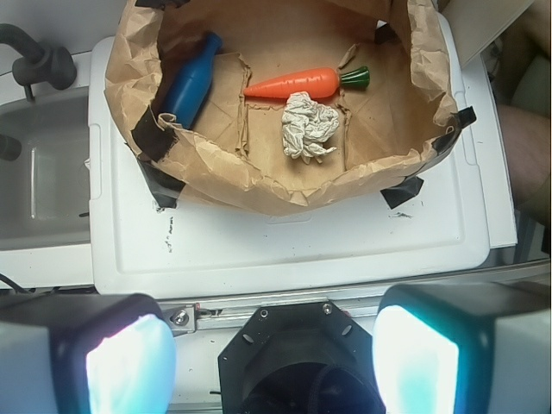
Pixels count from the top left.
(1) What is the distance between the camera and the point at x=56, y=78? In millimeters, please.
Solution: The point at x=56, y=78 appears at a camera distance of 306 mm.
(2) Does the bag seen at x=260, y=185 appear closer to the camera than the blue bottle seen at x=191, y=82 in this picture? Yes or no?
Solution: yes
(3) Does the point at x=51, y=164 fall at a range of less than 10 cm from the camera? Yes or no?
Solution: no
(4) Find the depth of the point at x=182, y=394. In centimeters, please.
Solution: The point at x=182, y=394 is at a depth of 28.1 cm.
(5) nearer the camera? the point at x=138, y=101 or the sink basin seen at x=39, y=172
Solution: Looking at the point at x=138, y=101 and the sink basin seen at x=39, y=172, what sits nearer the lens is the point at x=138, y=101.
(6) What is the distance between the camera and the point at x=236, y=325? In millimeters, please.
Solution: The range from the camera to the point at x=236, y=325 is 281 mm.
